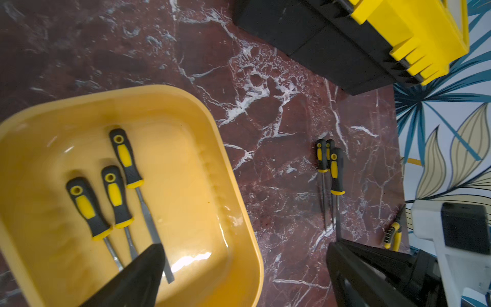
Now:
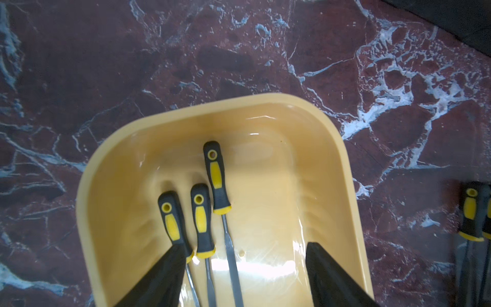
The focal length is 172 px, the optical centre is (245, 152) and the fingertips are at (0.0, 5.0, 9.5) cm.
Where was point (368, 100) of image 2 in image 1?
[241, 94]
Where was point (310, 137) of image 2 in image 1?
[195, 116]
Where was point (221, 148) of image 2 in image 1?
[127, 134]
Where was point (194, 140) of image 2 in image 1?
[99, 129]
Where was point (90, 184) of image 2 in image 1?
out of view
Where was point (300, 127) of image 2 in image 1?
[188, 111]
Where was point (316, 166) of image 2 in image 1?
[205, 139]
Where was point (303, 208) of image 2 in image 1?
[206, 172]
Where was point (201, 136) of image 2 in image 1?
[105, 125]
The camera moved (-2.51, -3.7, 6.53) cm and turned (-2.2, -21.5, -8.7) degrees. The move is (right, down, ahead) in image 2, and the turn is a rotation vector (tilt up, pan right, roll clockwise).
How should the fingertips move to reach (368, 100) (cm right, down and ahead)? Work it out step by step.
Match in image 1: (241, 94)
Lens distortion: small
Corrected for the turn = (241, 94) rotated by (2.2, 21.5, 8.7) degrees = (319, 87)
Shift in x = 319 - 368 = -49 px
Pixels from centre = 319 - 245 = 74 px
Depth = (focal length * move right - pixels from centre * move ahead) / shift = (172 * (-2.51) - 74 * 6.53) / (-49) = (-431.72 - 483.22) / (-49) = -914.94 / (-49) = 18.7 cm
Right of the camera ≈ 13.4 cm
Down from the camera ≈ -5.3 cm
Offset = (right, down, depth) - fingertips = (13.4, -5.3, 18.7) - (0.0, 5.0, 9.5) = (13.4, -10.3, 9.2) cm
Between the fingers? no
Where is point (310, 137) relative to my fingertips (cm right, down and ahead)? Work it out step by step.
Match in image 1: (195, 116)
Lens distortion: small
Corrected for the turn = (195, 116) rotated by (2.2, 21.5, 8.7) degrees = (267, 108)
Shift in x = 267 - 310 = -43 px
Pixels from centre = 267 - 245 = 22 px
Depth = (focal length * move right - pixels from centre * move ahead) / shift = (172 * (-2.51) - 22 * 6.53) / (-43) = (-431.72 - 143.66) / (-43) = -575.38 / (-43) = 13.4 cm
Right of the camera = (x - centre x) * depth / focal length = (310 - 245) * 13.4 / 172 = 5.1 cm
Down from the camera = (y - centre y) * depth / focal length = (137 - 152) * 13.4 / 172 = -1.2 cm
Offset = (right, down, depth) - fingertips = (5.1, -1.2, 13.4) - (0.0, 5.0, 9.5) = (5.1, -6.2, 3.9) cm
Between the fingers? no
